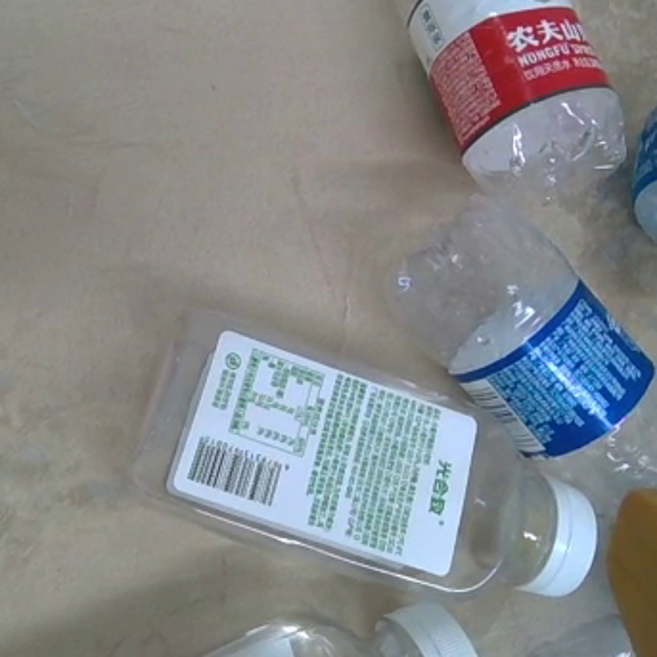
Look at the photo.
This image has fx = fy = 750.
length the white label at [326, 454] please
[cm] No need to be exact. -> Best guess, 9 centimetres.
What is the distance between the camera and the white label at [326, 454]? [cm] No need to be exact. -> Estimated at 24 centimetres.
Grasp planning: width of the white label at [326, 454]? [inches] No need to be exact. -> It's about 2 inches across.
